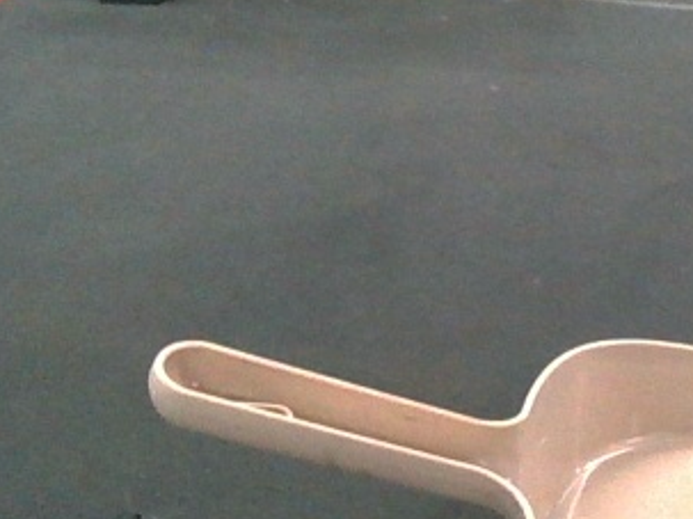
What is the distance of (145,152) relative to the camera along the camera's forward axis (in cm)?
77.6

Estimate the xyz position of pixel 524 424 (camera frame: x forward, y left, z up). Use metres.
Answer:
(0.338, -0.067, -0.062)

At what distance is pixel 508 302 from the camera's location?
0.541 m

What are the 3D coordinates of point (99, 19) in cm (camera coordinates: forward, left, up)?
(121.2, 30.0, 29.6)

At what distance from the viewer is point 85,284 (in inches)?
22.31

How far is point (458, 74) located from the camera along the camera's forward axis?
99.6cm

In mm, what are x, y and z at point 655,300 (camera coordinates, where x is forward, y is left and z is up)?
(540, -188, -25)

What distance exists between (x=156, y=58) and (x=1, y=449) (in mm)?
689

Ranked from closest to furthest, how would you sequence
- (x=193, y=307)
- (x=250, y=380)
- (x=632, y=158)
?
(x=250, y=380) → (x=193, y=307) → (x=632, y=158)

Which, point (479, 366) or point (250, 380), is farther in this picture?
point (479, 366)

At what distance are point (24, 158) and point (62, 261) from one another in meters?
0.200

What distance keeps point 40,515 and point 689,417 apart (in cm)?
28.4

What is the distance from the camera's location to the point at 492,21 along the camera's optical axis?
4.034 feet

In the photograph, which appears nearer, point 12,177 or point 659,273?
point 659,273

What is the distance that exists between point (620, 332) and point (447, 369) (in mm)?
107

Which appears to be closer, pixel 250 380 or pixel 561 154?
pixel 250 380

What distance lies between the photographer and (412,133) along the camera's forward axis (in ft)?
2.700

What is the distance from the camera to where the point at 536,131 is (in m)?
0.826

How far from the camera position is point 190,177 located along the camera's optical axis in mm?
723

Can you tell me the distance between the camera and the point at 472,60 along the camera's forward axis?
1045mm

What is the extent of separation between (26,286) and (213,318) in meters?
0.119

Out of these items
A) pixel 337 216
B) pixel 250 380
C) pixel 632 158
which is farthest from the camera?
pixel 632 158

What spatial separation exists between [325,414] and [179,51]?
809mm
